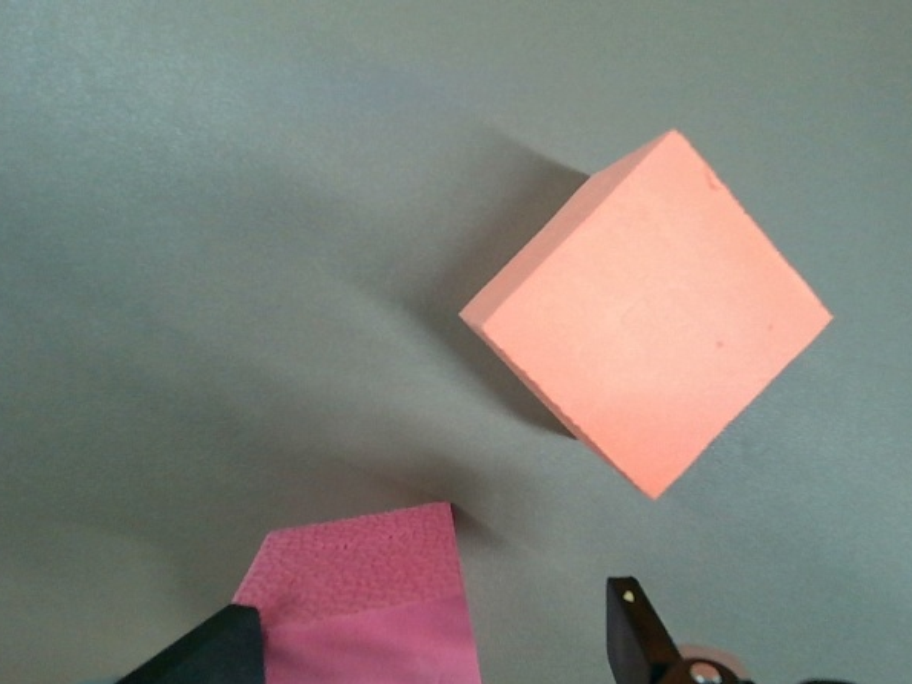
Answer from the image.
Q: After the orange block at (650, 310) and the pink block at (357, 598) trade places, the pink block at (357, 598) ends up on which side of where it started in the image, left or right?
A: Right.
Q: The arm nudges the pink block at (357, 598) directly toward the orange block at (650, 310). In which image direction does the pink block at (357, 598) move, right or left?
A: Right.
